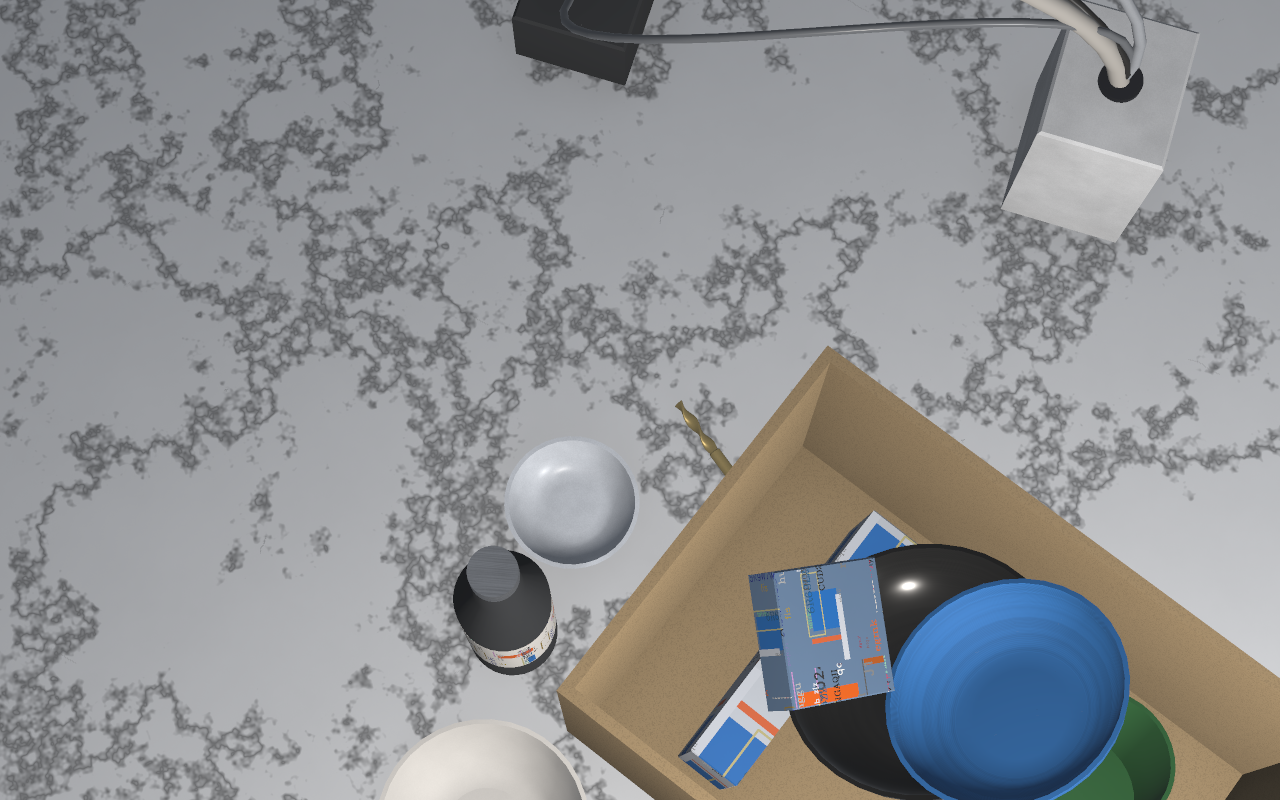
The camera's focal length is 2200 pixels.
How far does the bowl @ (x=1008, y=693) lie from the point of view of this shot? (Unit: m) Round it.

1.3 m

Could you check if the box @ (x=821, y=634) is closer to the camera than 2 m?

yep

Range to the bottle @ (x=506, y=610)? (Unit: m) Round it.

1.3 m

Please tell me the depth of the point at (x=1143, y=486) as seen from the camera. (Unit: m) Round it.

1.5 m

I'm wondering how far the bottle @ (x=506, y=610) is from the box @ (x=821, y=634). (Unit: m) Round it.

0.2 m

